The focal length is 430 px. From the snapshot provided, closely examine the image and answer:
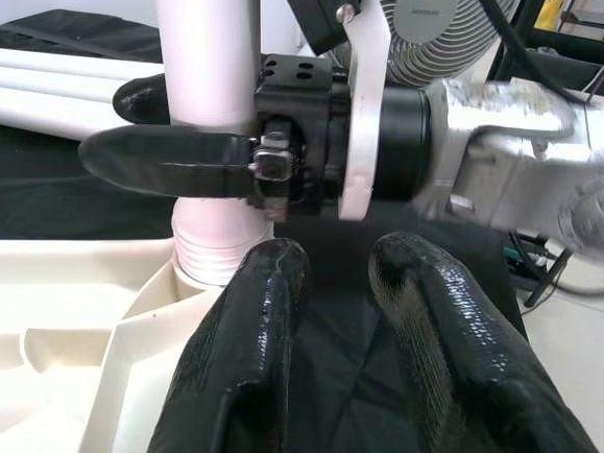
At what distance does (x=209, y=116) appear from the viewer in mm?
157

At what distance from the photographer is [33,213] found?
0.964 ft

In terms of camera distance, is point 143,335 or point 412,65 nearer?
point 143,335

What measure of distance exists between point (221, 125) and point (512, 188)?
0.365 feet

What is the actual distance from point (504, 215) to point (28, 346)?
0.675 ft

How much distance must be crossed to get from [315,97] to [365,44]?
0.025 meters

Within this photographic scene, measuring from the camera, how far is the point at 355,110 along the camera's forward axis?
14.8 centimetres

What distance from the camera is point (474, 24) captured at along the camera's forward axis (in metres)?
0.454

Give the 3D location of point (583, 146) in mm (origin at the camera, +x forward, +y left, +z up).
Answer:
(150, -100, 28)

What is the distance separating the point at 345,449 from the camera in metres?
0.204

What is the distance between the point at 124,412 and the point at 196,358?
0.127 metres

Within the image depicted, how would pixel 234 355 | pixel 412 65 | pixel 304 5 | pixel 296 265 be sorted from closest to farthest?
pixel 234 355, pixel 296 265, pixel 304 5, pixel 412 65

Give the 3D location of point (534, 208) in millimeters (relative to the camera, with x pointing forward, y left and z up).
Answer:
(164, -90, 7)

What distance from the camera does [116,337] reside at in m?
0.172

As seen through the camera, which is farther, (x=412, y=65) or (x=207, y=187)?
(x=412, y=65)

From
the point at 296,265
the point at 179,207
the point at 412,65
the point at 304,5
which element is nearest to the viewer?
the point at 296,265

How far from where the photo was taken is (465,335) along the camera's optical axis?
0.203ft

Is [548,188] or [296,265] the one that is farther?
[548,188]

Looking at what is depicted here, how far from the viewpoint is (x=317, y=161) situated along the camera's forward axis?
161mm

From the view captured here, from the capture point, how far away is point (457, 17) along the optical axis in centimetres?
44.9

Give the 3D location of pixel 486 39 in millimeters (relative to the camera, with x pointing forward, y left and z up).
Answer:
(466, -203, 206)

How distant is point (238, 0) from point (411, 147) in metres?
0.079

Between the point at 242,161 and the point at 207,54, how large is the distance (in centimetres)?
3.9
